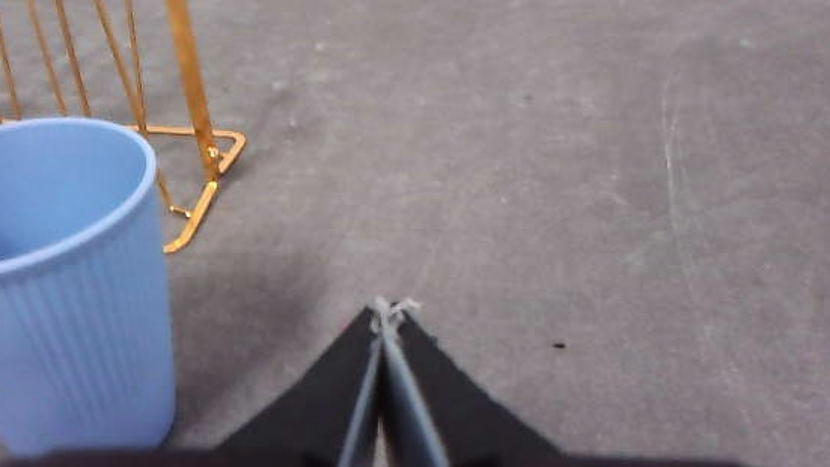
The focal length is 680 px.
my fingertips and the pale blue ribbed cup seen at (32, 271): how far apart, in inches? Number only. 3.9
